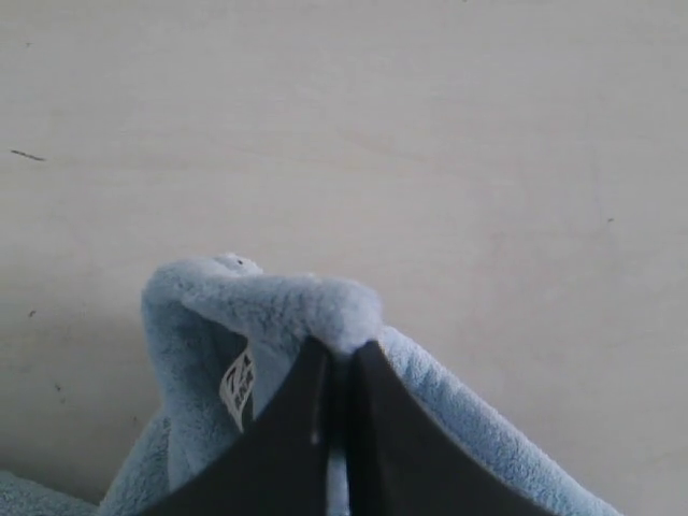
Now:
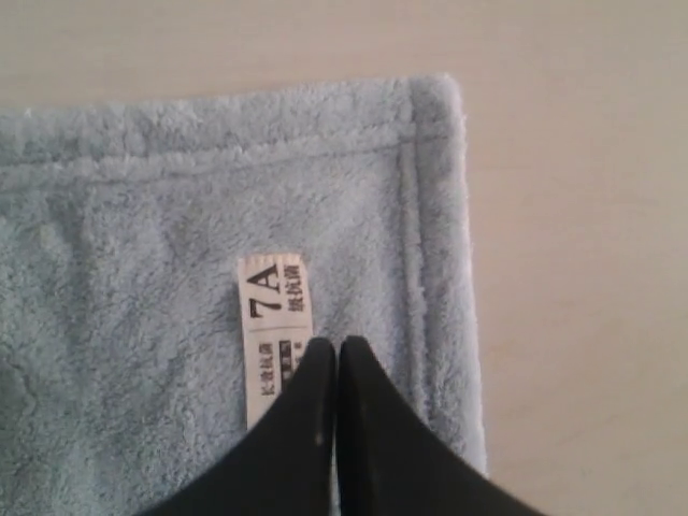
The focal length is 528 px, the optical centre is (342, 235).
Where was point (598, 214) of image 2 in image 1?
out of view
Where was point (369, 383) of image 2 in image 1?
on the gripper
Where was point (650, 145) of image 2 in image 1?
out of view
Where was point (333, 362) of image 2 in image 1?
on the gripper
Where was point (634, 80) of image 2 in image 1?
out of view
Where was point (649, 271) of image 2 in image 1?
out of view
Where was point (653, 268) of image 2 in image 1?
out of view
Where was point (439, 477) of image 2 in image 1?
on the gripper
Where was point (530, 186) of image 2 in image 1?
[662, 151]
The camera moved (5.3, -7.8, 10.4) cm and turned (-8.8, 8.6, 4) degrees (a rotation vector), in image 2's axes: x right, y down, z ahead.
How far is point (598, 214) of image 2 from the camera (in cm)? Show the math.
Match in image 1: out of view, so can't triangulate
Depth by eye: about 17.5 cm
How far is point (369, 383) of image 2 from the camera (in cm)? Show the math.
Match in image 1: it moves with the camera, so can't triangulate
Depth by eye: about 9.4 cm
